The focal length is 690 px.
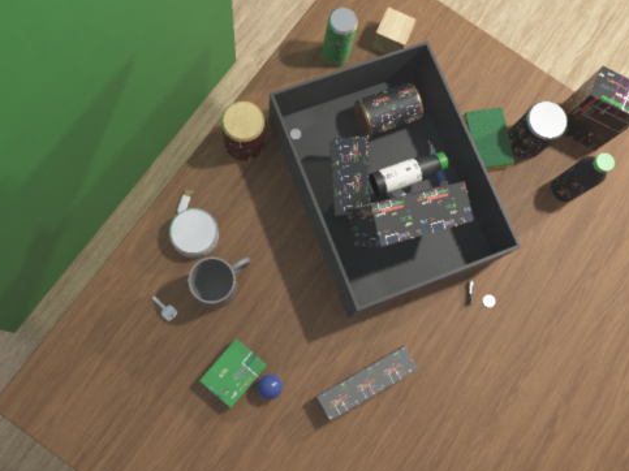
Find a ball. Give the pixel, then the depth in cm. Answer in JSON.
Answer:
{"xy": [270, 387], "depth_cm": 115.2}

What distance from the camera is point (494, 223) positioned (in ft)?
3.998

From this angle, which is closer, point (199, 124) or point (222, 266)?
point (222, 266)

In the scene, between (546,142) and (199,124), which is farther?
(199,124)

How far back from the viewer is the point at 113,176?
2.006 m

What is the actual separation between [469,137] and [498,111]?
0.155 m

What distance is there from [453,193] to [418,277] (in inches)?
7.85

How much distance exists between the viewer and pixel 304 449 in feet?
3.859

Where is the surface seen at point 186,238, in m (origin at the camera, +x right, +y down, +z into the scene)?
(-0.223, 0.006, 1.203)

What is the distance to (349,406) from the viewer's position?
1.161m

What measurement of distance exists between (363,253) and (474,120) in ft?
1.083

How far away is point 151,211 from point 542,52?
172.6cm

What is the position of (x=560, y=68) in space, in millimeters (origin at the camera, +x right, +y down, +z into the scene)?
(863, -587, 2427)

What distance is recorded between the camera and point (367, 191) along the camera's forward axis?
1.165 m

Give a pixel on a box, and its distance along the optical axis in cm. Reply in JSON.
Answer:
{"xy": [233, 372], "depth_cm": 116.6}

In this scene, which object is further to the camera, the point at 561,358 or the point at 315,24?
the point at 315,24

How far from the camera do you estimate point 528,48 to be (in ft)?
7.984

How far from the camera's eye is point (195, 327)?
3.956 ft

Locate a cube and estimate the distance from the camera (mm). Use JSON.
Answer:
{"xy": [393, 31], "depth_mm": 1295}

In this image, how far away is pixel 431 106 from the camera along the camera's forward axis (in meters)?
1.303
